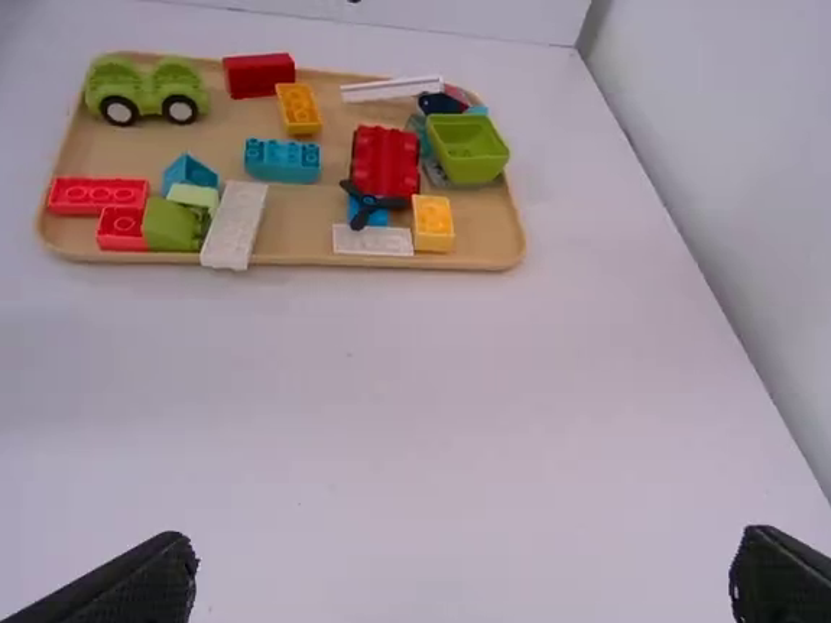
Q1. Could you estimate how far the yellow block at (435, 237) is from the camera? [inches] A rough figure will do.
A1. Looks like 18 in.

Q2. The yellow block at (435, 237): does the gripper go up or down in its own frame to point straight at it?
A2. It's down in the gripper's frame.

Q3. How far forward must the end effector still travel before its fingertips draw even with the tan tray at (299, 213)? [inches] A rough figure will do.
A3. The tan tray is 16 in ahead.

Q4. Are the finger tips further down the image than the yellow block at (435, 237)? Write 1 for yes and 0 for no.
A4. 1.

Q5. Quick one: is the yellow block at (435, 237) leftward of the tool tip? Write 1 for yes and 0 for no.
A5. 1

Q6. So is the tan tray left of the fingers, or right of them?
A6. Left!

